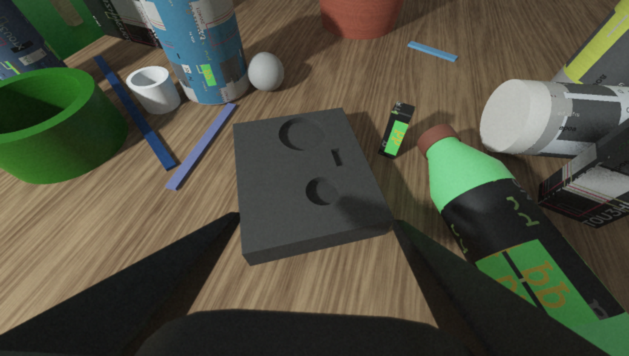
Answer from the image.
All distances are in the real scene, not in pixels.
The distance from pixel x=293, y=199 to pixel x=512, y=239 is 0.130 m.
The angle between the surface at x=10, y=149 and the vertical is 0°.
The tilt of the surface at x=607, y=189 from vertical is 0°.
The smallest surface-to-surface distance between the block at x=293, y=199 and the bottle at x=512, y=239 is 0.037 m.
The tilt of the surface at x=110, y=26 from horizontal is 90°.
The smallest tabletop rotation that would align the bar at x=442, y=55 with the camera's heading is 53°.
